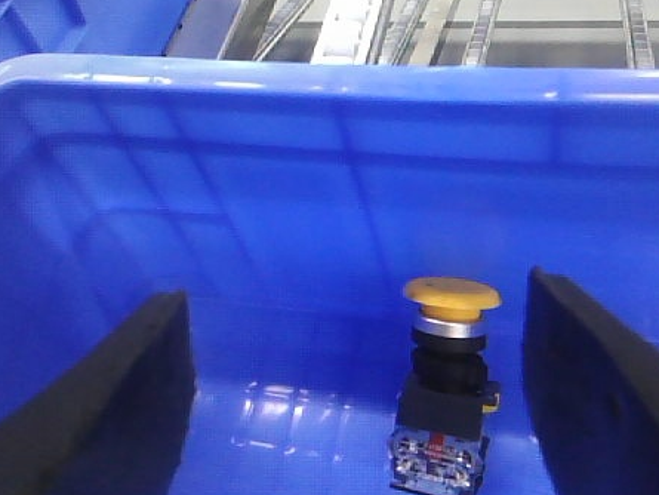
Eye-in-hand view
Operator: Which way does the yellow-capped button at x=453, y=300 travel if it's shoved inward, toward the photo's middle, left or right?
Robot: left
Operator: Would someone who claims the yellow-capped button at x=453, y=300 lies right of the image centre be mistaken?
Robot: no
